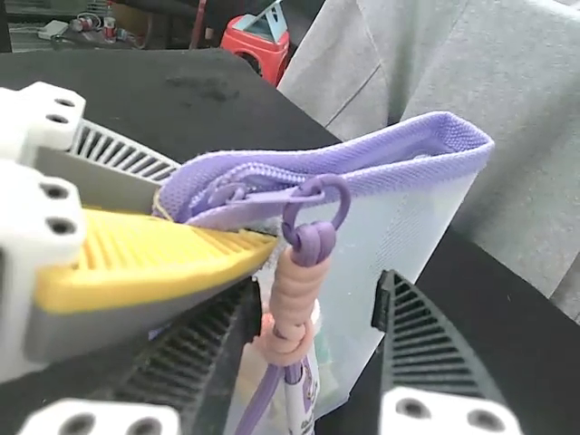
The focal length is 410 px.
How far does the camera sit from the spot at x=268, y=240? 0.124 m
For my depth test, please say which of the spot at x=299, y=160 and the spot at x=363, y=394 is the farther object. the spot at x=363, y=394
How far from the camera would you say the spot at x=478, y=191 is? 0.511 m
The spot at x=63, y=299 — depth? 0.067 m
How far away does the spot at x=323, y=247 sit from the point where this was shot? 0.118 m
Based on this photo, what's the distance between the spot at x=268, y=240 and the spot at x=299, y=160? 0.029 m
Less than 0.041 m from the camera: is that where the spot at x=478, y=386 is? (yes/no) no
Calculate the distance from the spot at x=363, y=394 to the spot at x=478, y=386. 0.225 m
